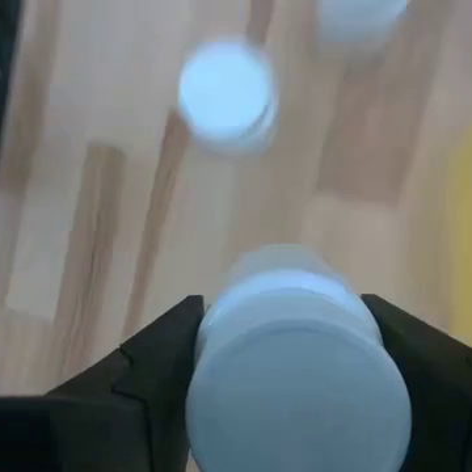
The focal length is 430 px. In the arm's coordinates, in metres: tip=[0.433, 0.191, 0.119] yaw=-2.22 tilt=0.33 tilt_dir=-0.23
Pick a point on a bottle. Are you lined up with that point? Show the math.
Bottle: at (294, 361)
Spot straight below the gripper: (282, 310)
Offset right in the picture ≈ 0.004 m
Offset up in the picture ≈ 0.003 m
Picture right, in the arm's axes = (cos(yaw), sin(yaw)) = (cos(-2.22), sin(-2.22)) = (-0.605, -0.797)
Picture up, in the arm's axes = (-sin(yaw), cos(yaw)) = (0.797, -0.605)
Move = offset right * picture right + offset up * picture up = 0.004 * (-0.605, -0.797) + 0.003 * (0.797, -0.605) = (0.000, -0.005) m
New position = tip + move = (0.433, 0.191) + (0.000, -0.005) = (0.433, 0.186) m
Distance to move = sqrt(0.000^2 + (-0.005)^2) = 0.005 m
Lined up (within 0.02 m)? 0.005 < 0.02, so yes
